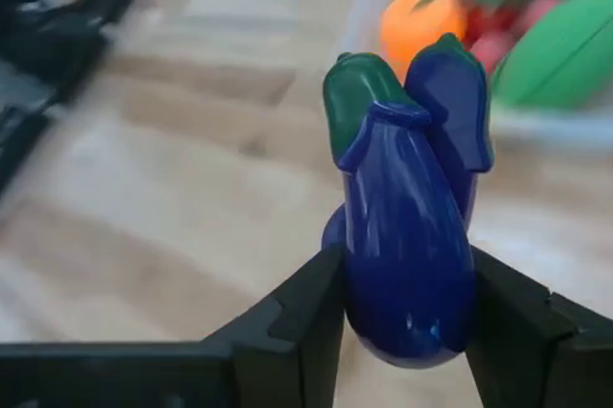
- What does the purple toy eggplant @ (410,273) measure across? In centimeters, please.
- 2.6 centimeters.
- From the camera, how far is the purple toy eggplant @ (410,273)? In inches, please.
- 3.3 inches.
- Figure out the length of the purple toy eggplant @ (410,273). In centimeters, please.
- 5.6 centimeters.
